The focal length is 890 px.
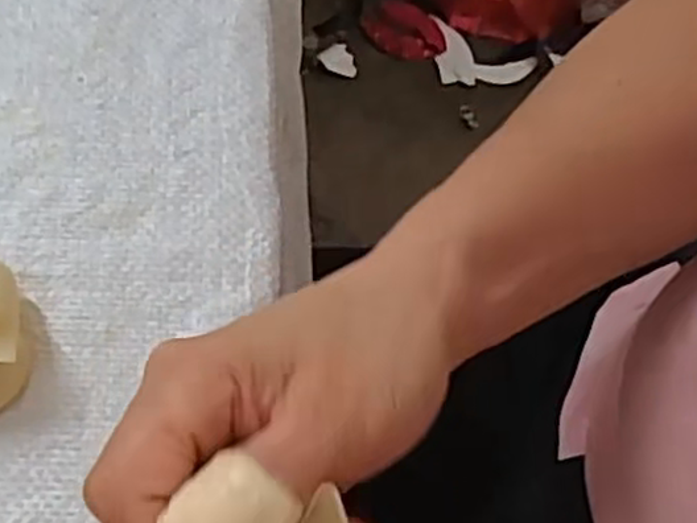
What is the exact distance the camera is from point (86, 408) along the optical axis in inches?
10.88

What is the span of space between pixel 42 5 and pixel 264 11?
89mm

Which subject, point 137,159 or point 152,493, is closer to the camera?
point 152,493

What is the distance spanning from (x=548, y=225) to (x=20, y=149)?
188 mm

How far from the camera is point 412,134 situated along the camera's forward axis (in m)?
1.206

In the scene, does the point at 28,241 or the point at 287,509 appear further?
the point at 28,241

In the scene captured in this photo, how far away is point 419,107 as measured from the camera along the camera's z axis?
4.053ft

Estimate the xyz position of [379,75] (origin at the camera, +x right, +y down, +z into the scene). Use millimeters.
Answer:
(38, -252, 1251)

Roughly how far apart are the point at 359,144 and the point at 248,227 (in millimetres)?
875

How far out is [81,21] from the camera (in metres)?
0.349

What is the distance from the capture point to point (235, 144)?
12.95 inches

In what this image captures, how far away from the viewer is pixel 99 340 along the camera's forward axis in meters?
0.288

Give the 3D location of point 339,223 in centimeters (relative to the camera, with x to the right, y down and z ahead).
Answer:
(-1.4, -4.6, 113.9)

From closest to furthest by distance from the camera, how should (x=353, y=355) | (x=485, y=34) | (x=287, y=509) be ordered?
1. (x=287, y=509)
2. (x=353, y=355)
3. (x=485, y=34)

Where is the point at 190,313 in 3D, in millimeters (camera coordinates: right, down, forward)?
(-54, 18, 297)

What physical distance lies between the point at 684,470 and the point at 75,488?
7.38 inches

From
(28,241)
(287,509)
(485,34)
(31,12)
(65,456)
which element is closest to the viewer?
(287,509)

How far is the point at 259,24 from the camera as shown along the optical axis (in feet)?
1.172

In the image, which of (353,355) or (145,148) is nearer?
(353,355)

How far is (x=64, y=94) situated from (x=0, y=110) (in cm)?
2.4

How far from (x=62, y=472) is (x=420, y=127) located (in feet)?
3.266

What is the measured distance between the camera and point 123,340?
28.9 centimetres

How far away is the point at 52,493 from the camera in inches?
10.35
